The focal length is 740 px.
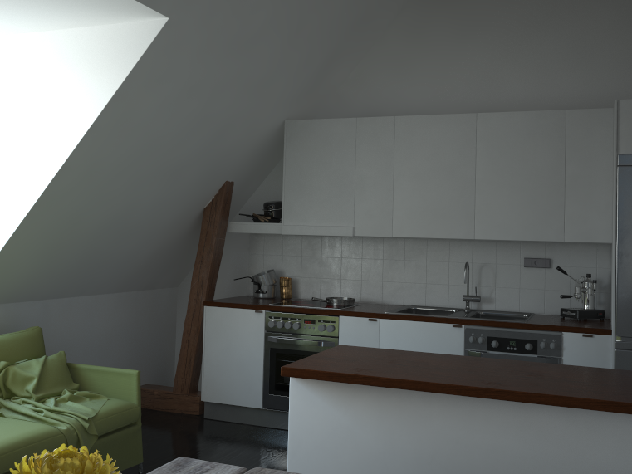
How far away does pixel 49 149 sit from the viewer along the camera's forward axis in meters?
4.15

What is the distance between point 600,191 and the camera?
16.4 feet

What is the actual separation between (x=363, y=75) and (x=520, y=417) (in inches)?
155

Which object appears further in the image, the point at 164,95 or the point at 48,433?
the point at 164,95

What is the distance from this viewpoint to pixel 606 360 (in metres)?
4.70

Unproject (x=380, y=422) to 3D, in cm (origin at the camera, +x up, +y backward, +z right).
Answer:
(-71, -286, 25)

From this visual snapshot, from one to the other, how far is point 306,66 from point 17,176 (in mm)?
2250

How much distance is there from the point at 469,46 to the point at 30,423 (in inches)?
163

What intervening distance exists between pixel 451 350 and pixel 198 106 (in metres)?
2.35

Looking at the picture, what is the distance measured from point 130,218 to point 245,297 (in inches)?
56.0

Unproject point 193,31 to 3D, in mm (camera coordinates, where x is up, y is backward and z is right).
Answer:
(1167, -4109, -696)

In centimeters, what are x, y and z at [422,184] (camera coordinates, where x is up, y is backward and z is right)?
(39, -541, 78)

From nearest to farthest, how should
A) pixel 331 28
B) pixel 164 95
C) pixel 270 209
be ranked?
pixel 164 95 → pixel 331 28 → pixel 270 209

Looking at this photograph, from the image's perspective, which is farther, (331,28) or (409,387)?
(331,28)

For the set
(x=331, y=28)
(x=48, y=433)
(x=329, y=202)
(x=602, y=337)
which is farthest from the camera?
(x=329, y=202)

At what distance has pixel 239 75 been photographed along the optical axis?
4.83 m

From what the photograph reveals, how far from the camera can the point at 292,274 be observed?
20.6ft

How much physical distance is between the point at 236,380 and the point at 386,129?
2.22 metres

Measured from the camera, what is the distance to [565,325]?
481 cm

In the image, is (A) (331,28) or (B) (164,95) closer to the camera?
(B) (164,95)

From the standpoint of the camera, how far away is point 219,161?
18.1 ft

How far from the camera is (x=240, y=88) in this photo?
4954 millimetres

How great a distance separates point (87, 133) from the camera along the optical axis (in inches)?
160
